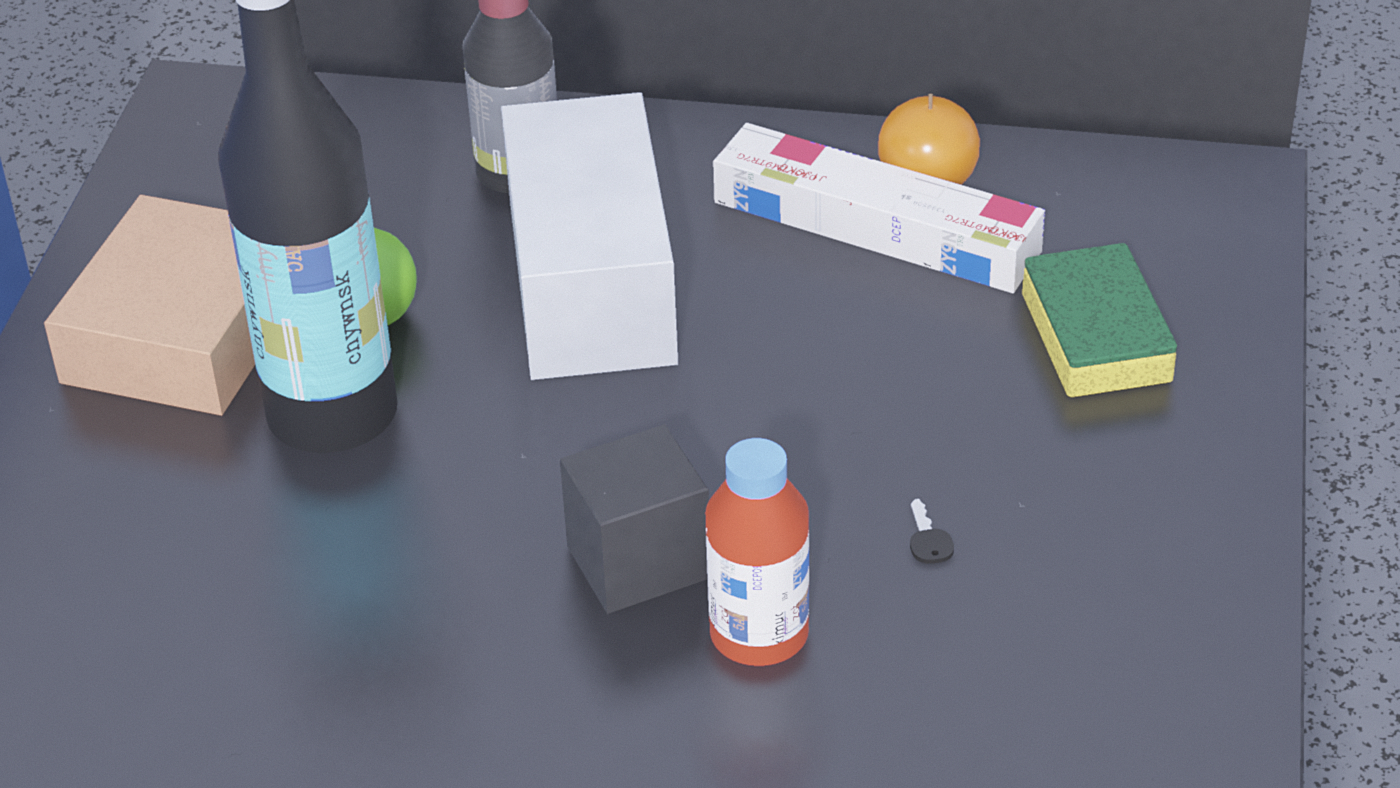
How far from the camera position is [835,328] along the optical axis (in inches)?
62.56

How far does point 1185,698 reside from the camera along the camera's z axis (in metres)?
1.368

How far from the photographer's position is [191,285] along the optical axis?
1.560 meters

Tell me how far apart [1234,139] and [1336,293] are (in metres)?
0.528

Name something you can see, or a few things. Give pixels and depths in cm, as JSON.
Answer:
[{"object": "box", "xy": [879, 206], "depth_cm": 162.0}]

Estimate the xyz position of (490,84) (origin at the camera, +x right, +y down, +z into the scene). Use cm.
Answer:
(-12.8, -18.9, 164.0)

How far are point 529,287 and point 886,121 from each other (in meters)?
0.281

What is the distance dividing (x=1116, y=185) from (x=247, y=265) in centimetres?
56.2

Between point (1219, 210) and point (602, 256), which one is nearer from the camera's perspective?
point (602, 256)

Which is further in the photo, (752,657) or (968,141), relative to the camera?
(968,141)

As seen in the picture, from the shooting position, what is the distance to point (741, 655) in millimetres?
1390

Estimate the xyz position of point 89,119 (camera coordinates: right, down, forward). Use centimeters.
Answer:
(-63.4, -28.5, 278.8)

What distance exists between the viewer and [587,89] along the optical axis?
211.6cm

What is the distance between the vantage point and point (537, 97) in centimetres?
165.2

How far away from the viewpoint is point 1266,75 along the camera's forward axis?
2.001m

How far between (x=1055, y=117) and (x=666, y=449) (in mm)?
744

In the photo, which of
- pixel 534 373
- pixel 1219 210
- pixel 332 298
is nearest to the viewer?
pixel 332 298

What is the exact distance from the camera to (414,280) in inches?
62.40
